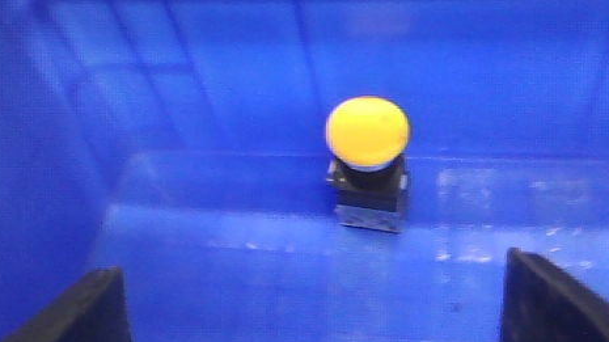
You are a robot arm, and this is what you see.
Operator: L/R offset to the box near (18, 227) from the tips? Report lengths in centimetres. Round it.
Robot: 14 cm left
Operator: Along the gripper's pointing direction, would the yellow button near (367, 131) lie beyond a 40 cm advance?
Robot: no
Operator: How far left/right must the TCP travel to sit in line with the yellow button near (367, 131)? Report lengths in centimetres. Round it.
Robot: 3 cm right
Operator: How far must I push the gripper forward so the fingertips line up with the box near (18, 227)? Report lengths in centimetres. Round it.
Robot: 18 cm
